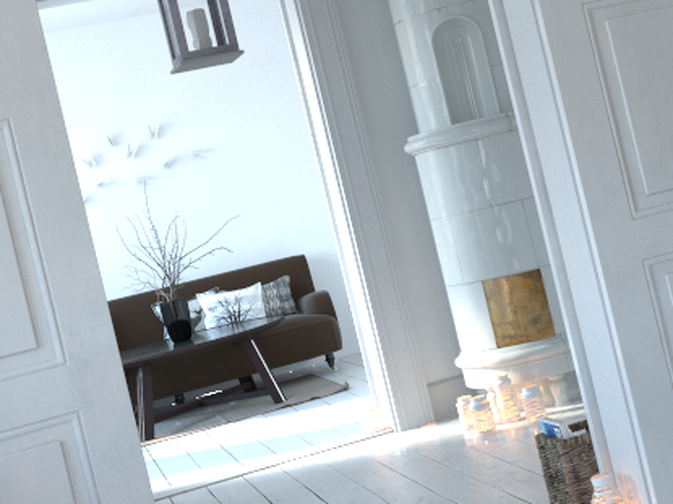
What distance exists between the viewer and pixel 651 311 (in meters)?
3.86

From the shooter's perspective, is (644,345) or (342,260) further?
(342,260)

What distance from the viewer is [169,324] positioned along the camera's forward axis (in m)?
9.34

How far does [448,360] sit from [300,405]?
195cm

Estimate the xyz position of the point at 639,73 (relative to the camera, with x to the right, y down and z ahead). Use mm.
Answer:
(830, -488, 3868)

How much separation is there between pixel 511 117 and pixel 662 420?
272cm

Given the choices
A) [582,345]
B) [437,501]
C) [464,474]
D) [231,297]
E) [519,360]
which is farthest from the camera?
[231,297]

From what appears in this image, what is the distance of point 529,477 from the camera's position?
16.9ft

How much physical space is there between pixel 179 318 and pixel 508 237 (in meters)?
3.45

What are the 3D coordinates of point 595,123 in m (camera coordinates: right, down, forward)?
(0.70, -0.35, 3.84)

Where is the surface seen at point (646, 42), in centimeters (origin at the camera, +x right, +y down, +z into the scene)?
(85, -57, 387)

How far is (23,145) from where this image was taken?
11.6 ft

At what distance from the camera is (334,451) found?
6792 millimetres

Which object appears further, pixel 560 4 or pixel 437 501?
pixel 437 501

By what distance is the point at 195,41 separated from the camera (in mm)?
5075

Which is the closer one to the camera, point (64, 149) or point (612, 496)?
point (64, 149)

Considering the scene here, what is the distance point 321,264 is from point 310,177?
26.2 inches

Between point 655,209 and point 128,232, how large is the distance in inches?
282

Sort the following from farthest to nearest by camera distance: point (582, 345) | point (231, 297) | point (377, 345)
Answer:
point (231, 297) > point (377, 345) > point (582, 345)

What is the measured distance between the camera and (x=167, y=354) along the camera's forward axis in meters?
8.76

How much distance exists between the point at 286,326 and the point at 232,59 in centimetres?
484

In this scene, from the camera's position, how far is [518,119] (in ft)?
13.7

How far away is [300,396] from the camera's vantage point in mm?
9148
